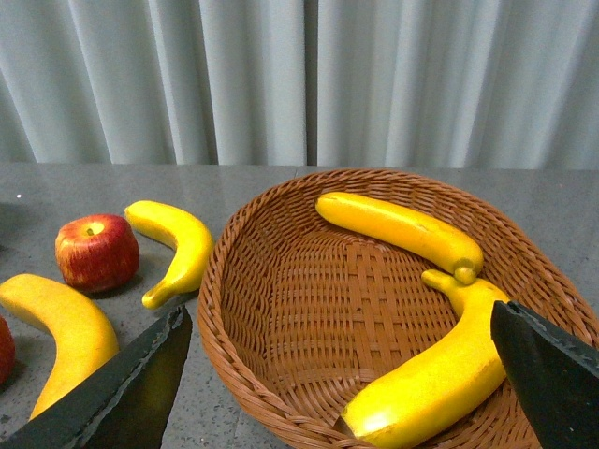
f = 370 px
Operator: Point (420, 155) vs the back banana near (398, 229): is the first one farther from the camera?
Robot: Yes
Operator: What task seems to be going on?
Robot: The gripper seems to be moving fruit into or out of a basket.
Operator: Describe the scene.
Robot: A round brown wicker basket holding two yellow bananas sits on a grey surface. To its left are two more bananas, a red apple and part of another red object at the edge of the view. A pale grey curtain hangs behind, and dark gripper fingers show at the lower left and right.
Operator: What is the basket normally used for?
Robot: Holding or carrying things
